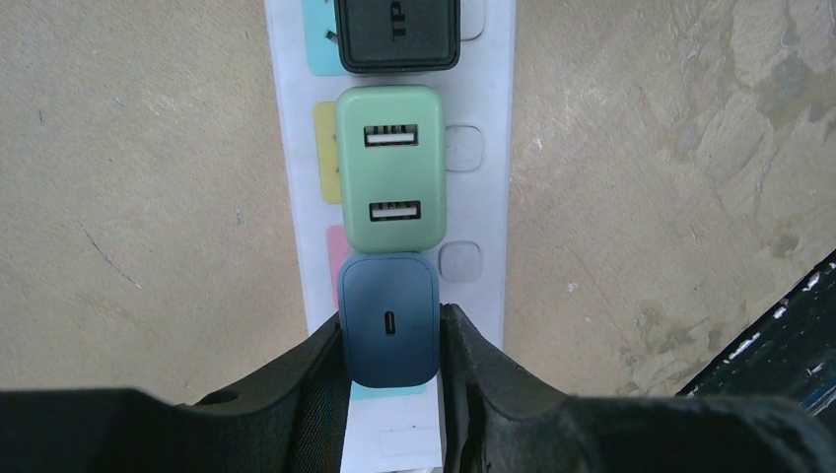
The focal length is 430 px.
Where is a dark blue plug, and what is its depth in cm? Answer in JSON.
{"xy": [388, 340], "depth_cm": 12.7}
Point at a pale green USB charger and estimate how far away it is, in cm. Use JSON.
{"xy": [389, 170], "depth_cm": 11.2}
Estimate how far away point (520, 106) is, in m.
0.172
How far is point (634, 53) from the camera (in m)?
0.169
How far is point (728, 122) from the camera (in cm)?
18.2
